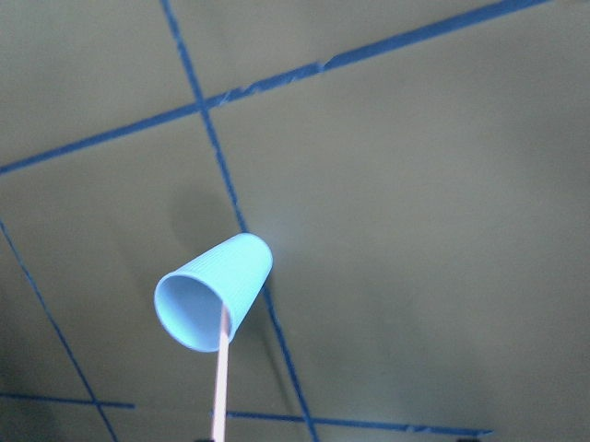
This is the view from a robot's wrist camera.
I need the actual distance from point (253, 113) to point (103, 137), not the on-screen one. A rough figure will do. I'd say 19 cm.
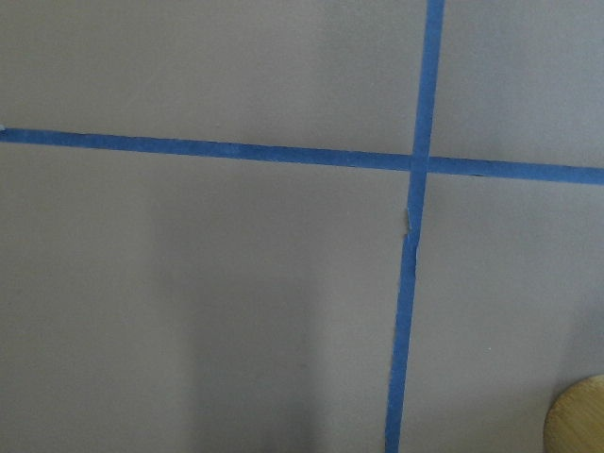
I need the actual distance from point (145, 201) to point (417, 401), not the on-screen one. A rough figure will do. I'd say 22 cm.
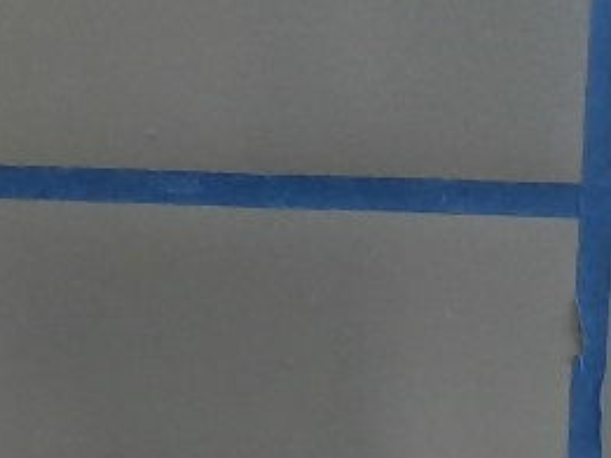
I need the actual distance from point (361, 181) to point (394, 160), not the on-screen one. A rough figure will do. I'd say 1 cm.
